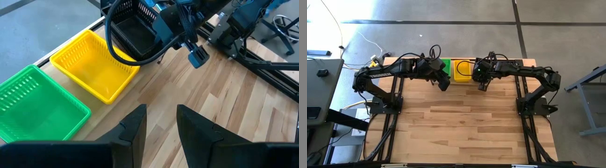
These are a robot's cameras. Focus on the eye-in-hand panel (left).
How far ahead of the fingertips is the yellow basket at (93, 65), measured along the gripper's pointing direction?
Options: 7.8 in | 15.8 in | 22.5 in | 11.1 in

11.1 in

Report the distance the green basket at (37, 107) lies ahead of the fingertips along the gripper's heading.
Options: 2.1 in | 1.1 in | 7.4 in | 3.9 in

7.4 in

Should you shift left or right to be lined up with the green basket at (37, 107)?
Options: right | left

left

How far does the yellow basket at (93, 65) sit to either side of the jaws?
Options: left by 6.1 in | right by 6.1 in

left by 6.1 in

